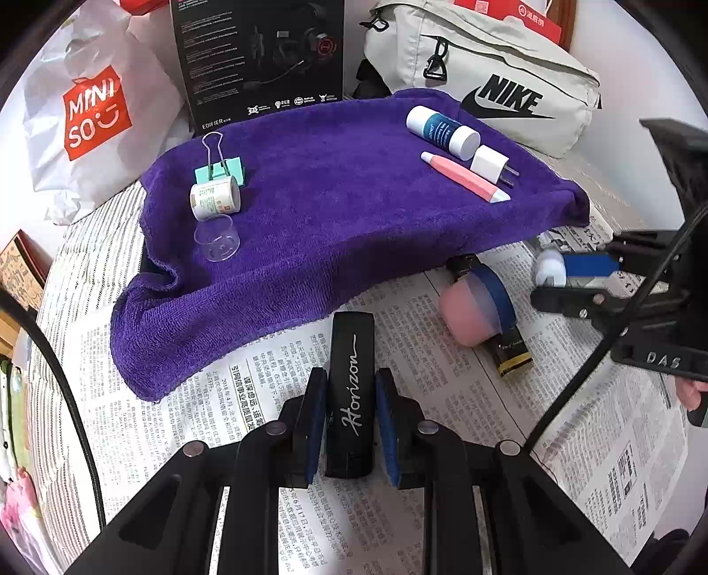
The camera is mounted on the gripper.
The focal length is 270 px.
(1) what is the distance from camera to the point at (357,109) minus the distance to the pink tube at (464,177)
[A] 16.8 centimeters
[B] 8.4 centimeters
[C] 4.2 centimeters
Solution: C
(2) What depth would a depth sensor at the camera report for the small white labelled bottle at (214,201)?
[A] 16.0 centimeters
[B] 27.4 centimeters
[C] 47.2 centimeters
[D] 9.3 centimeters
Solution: A
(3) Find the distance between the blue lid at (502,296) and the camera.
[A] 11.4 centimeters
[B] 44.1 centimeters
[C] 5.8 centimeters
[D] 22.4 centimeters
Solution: A
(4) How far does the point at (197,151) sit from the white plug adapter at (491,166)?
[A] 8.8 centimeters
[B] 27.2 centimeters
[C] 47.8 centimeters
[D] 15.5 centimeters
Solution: B
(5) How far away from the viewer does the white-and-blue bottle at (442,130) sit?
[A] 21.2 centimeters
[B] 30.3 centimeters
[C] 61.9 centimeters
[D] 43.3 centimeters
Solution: A
